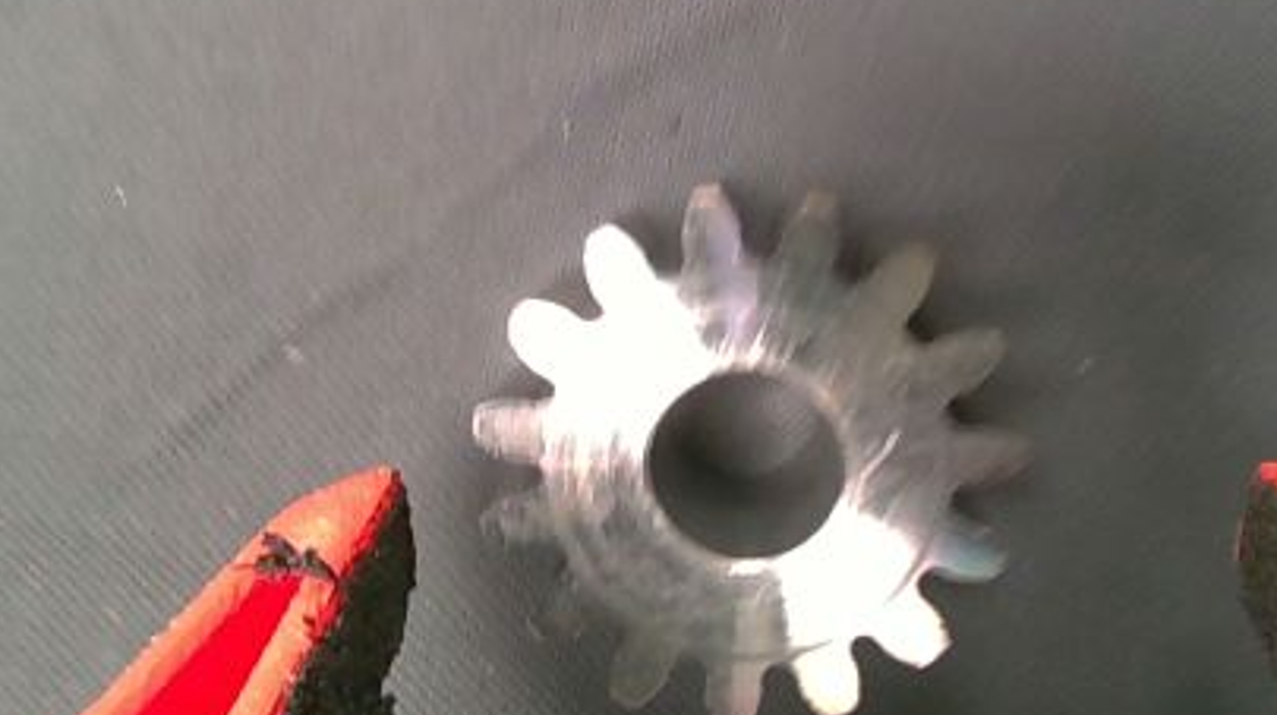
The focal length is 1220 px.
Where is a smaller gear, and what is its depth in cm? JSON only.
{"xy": [739, 316], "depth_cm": 8.7}
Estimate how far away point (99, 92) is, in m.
0.11
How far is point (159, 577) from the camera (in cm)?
11.5
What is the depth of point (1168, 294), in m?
0.11
